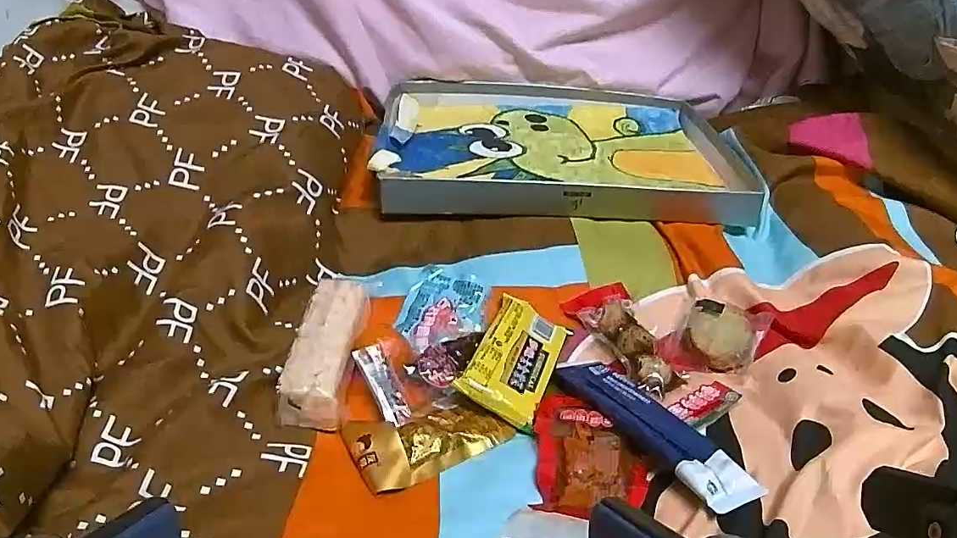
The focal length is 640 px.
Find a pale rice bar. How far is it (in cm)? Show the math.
Pixel: (323, 352)
Endpoints: (291, 346), (349, 359)
Size in pixels = √((349 - 291)² + (359 - 346)²) = 59 px
True size ≈ 3.6 cm
Depth = focal length × true size / size in pixels = 640 × 3.6 / 59 = 39.1 cm
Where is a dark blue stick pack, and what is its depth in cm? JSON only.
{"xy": [649, 424], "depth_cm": 34.7}
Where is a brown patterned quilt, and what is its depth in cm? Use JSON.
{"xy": [39, 276], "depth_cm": 37.4}
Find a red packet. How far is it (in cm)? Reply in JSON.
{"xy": [590, 458], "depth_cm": 32.4}
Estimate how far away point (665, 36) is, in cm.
64.5
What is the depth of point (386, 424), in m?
0.359
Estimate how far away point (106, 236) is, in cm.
41.3
